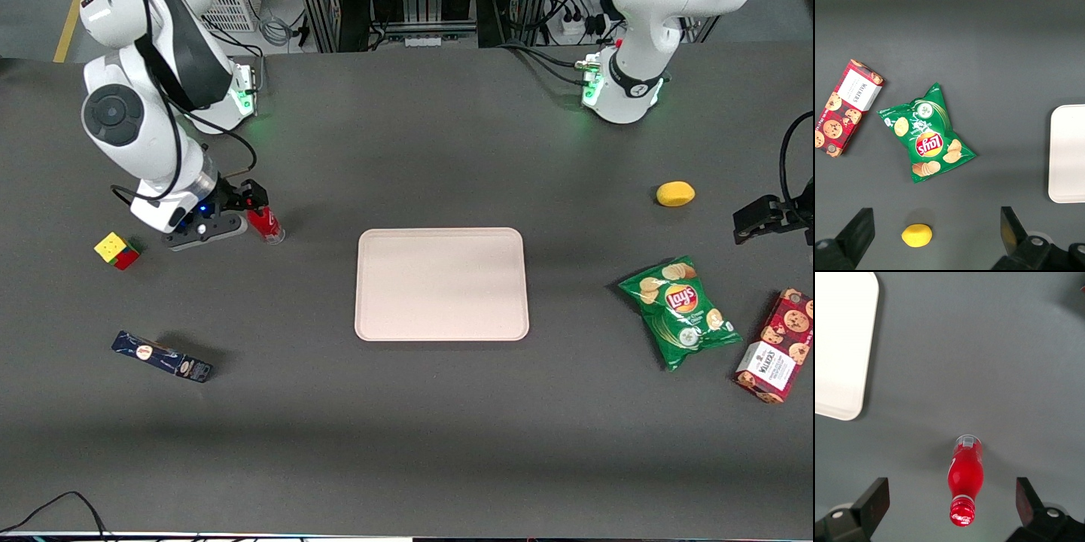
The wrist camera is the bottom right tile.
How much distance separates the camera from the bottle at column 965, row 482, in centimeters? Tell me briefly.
The depth of the bottle at column 965, row 482 is 27.9 centimeters.

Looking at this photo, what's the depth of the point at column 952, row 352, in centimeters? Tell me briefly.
The z-distance from the camera to the point at column 952, row 352 is 37.6 centimeters.

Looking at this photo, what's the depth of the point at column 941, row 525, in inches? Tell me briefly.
The distance between the lens and the point at column 941, row 525 is 18.3 inches.

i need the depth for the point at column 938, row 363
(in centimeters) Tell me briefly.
The estimated depth of the point at column 938, row 363 from the camera is 38.3 centimeters.

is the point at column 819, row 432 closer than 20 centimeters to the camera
no

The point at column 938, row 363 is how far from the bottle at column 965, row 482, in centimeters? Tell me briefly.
Straight-line distance, the bottle at column 965, row 482 to the point at column 938, row 363: 20.6 centimeters.

